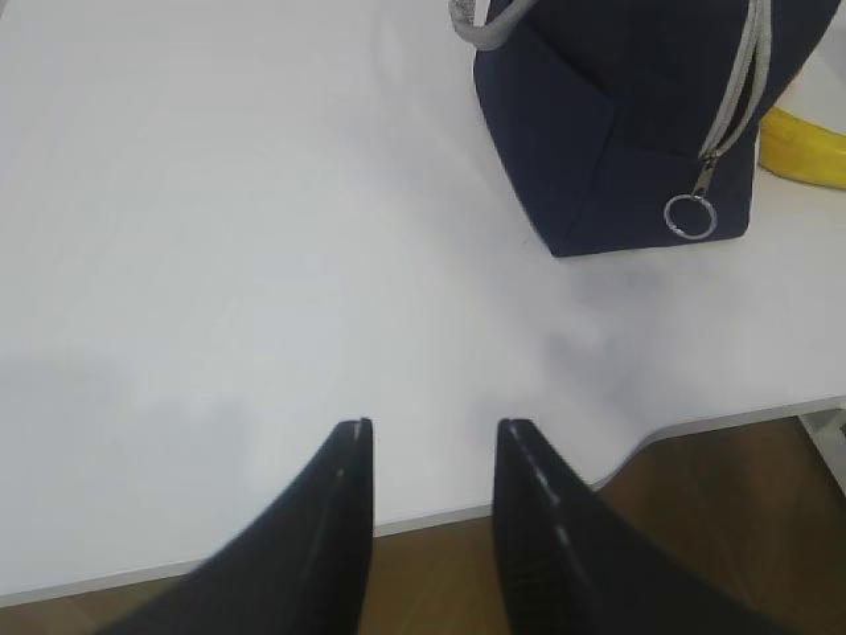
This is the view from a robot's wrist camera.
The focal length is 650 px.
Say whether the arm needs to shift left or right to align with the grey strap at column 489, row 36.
Right
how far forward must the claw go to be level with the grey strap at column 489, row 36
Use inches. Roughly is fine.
13 in
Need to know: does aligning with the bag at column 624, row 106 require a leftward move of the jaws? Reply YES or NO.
NO
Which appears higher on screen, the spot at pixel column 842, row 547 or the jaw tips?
The jaw tips
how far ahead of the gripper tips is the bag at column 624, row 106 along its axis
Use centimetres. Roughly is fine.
26 cm
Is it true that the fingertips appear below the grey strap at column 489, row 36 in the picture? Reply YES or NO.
YES
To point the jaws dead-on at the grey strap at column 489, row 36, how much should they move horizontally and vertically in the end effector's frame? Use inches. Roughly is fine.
1 in to the right and 3 in up
